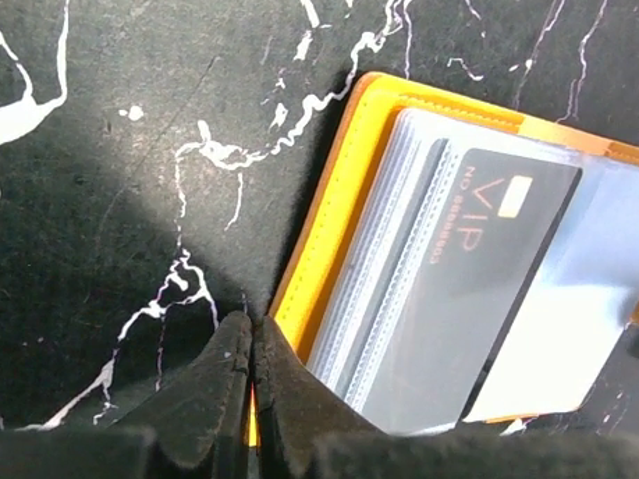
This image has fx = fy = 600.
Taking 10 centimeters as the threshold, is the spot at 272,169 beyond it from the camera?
yes

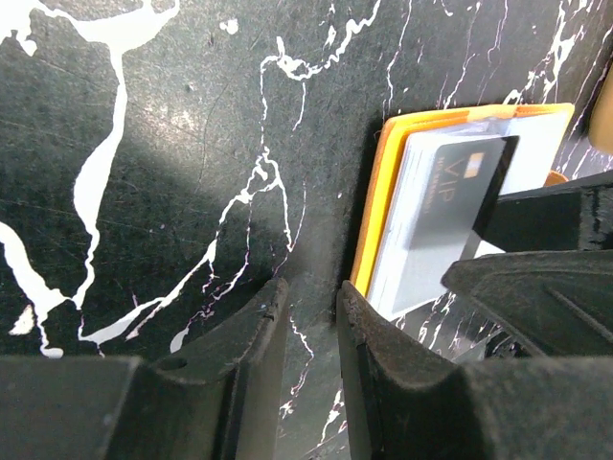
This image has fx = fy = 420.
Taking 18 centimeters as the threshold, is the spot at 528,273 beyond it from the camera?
no

